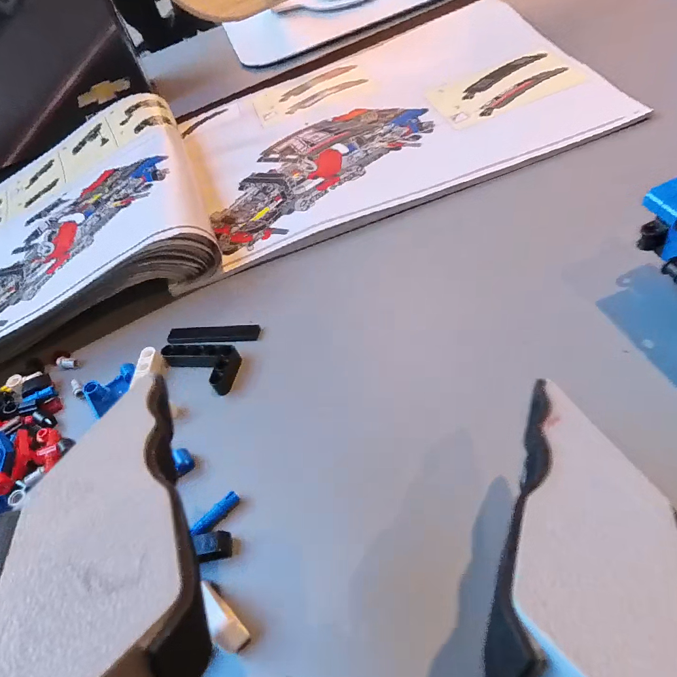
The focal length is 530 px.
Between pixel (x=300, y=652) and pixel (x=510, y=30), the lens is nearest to pixel (x=300, y=652).
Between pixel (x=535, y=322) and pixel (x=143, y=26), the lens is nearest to pixel (x=535, y=322).
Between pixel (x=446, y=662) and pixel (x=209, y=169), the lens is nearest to pixel (x=446, y=662).
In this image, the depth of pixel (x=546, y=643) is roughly 6.0 centimeters.
